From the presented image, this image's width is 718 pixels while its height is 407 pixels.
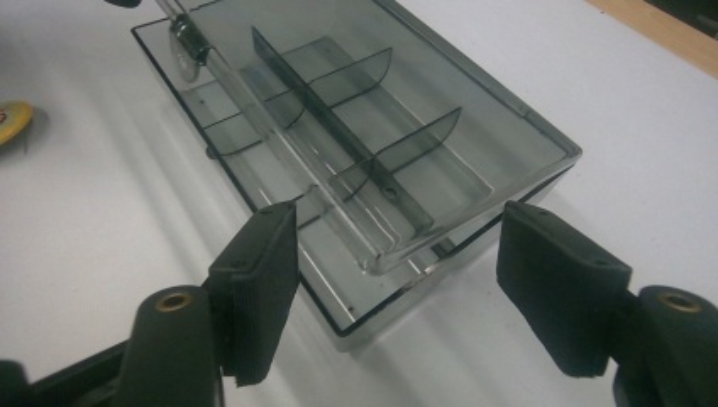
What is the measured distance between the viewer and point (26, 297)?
153 millimetres

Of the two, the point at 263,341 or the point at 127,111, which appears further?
the point at 127,111

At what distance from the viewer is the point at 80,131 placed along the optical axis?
0.660ft

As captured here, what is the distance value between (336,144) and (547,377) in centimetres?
14.7

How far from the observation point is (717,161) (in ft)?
0.733

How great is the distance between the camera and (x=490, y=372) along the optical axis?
150 mm

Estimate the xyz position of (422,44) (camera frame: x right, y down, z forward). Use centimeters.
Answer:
(3.4, -8.3, 19.3)

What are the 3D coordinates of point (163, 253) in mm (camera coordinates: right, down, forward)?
(-89, 23, 167)

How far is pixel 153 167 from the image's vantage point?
19.2cm

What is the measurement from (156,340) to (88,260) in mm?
140

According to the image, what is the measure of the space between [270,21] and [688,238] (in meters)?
0.261

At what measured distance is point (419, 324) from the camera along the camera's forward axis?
158 mm

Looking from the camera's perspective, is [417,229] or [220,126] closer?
[417,229]

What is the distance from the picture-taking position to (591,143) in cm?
22.4

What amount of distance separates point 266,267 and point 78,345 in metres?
0.127

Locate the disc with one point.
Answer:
(11, 119)

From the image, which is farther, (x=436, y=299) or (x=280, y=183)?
(x=280, y=183)

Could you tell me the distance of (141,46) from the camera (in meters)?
0.172
